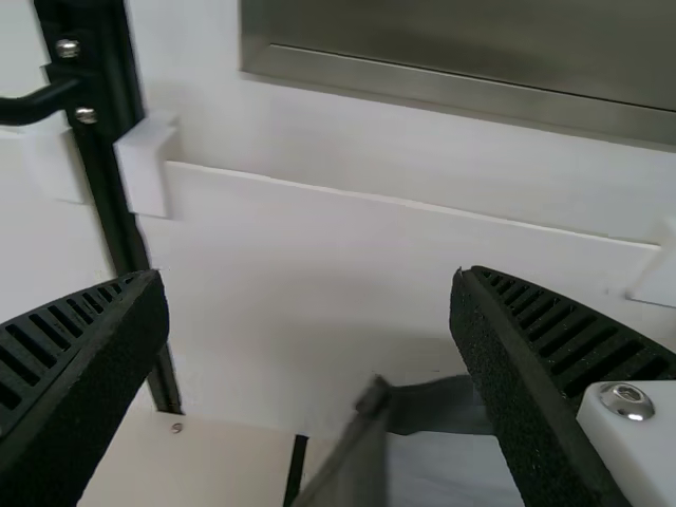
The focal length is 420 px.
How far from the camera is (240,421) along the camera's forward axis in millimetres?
567

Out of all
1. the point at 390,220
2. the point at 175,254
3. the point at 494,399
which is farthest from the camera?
the point at 175,254

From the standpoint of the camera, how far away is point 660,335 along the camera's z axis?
37.3 cm

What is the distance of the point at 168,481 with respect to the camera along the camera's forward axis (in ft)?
1.671

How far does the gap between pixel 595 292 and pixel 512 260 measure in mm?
81

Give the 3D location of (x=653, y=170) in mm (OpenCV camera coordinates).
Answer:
(343, -90, 448)

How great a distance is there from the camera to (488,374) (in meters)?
0.090

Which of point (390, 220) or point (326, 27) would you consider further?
point (326, 27)

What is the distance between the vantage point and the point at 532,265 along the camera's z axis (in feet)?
1.112

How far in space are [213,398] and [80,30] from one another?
1.409ft

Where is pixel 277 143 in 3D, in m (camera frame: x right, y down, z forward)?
(-0.070, -0.124, 0.470)

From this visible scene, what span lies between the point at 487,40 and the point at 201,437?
57.5 cm

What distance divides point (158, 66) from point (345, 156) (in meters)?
0.217

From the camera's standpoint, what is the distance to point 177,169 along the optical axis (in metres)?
0.318

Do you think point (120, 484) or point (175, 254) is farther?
point (120, 484)

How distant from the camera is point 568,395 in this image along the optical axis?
70 millimetres

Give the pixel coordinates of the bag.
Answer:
(364, 465)

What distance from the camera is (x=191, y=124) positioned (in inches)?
18.33
